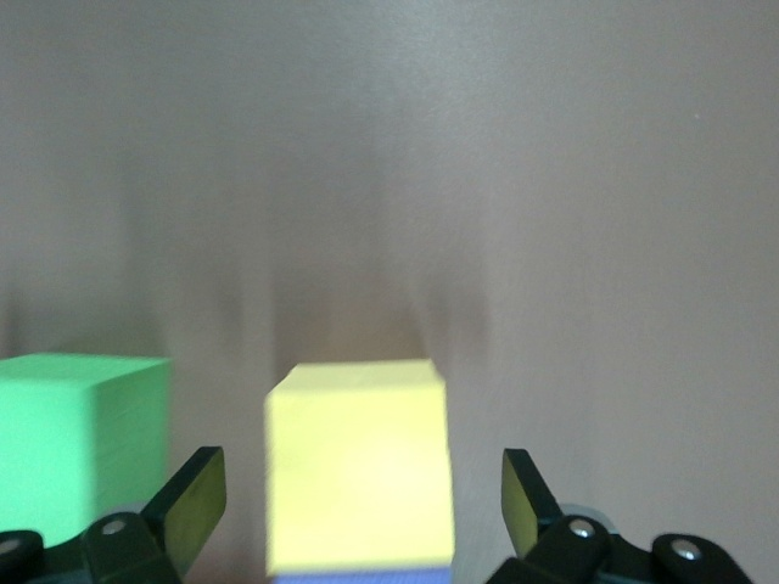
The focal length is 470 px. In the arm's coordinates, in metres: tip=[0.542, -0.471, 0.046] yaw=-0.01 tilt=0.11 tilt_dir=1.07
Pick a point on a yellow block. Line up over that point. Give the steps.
Yellow block: at (358, 462)
Going straight down, the gripper lands at: (363, 475)
Offset right in the image ≈ -0.002 m
Offset up in the image ≈ 0.008 m
Image right, in the arm's axes = (cos(yaw), sin(yaw)) = (cos(-0.01), sin(-0.01)) = (1.000, -0.010)
Image up, in the arm's axes = (-sin(yaw), cos(yaw)) = (0.010, 1.000)
Move = offset right · image right + offset up · image up = -0.002 · (1.000, -0.010) + 0.008 · (0.010, 1.000) = (-0.002, 0.008) m
Target = tip + move = (0.542, -0.471) + (-0.002, 0.008) = (0.540, -0.463) m
Distance to move = √((-0.002)² + 0.008²) = 0.008 m
Already lined up (within 0.02 m)? 0.008 < 0.02, so yes
